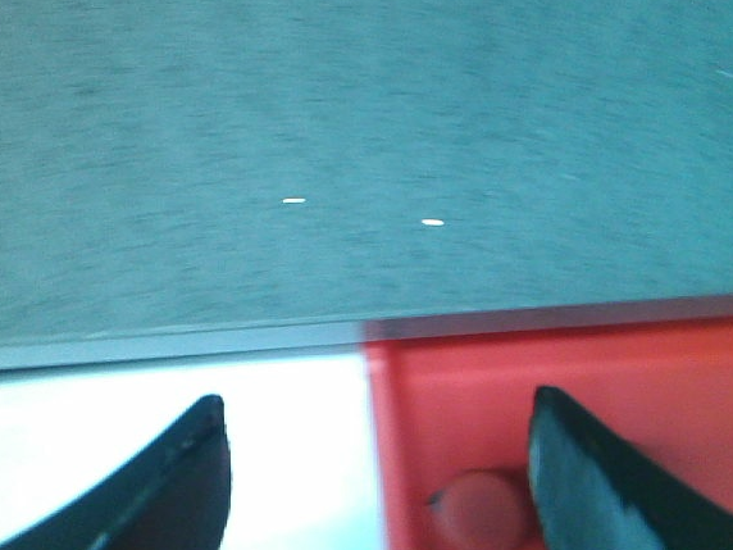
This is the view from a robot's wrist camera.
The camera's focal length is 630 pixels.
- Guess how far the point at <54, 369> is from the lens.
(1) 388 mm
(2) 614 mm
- (1)
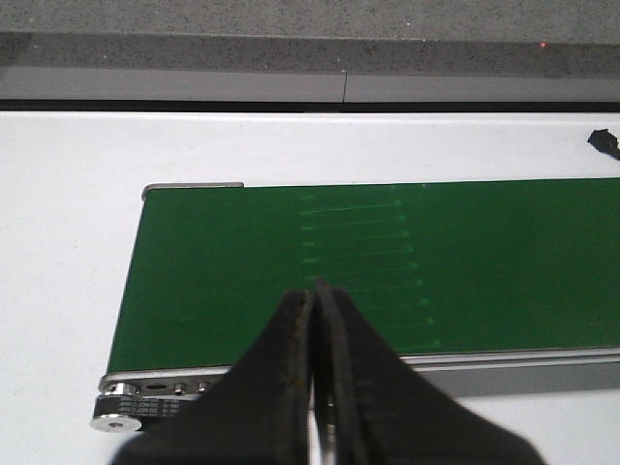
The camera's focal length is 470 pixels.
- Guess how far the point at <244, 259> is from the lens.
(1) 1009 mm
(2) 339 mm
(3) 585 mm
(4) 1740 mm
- (2)
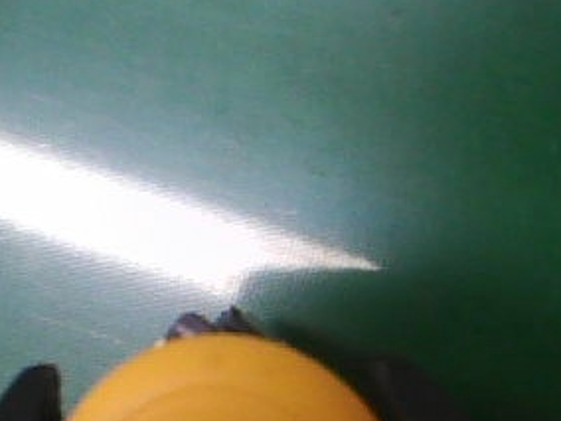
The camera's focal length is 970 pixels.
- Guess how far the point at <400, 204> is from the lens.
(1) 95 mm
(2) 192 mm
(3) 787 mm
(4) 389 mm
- (2)
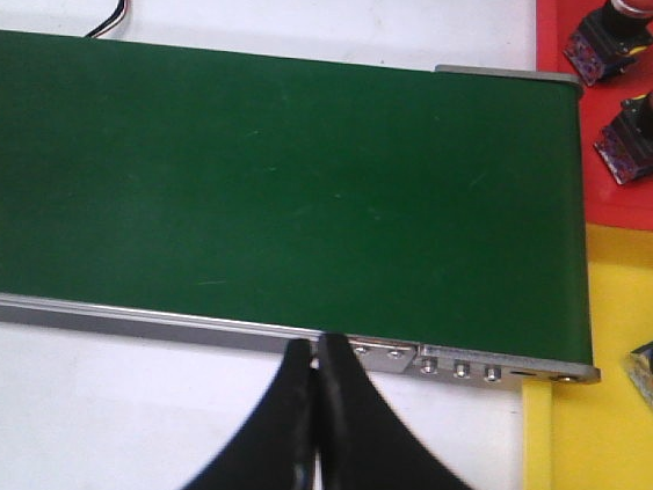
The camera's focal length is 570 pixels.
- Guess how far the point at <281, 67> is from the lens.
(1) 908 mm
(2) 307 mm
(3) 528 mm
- (2)
